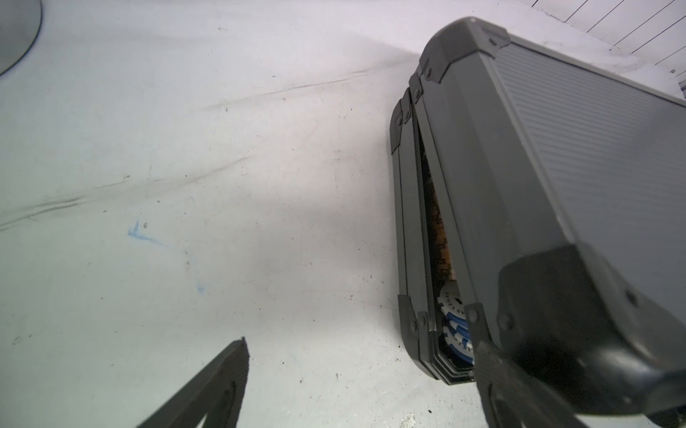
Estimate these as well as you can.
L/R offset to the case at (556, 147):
Right: 4.3 in
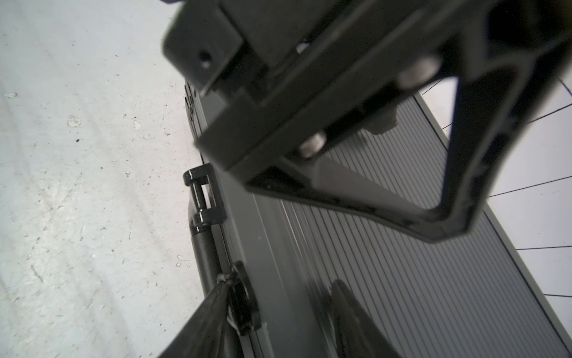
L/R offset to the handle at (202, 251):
Left: 2.3 in
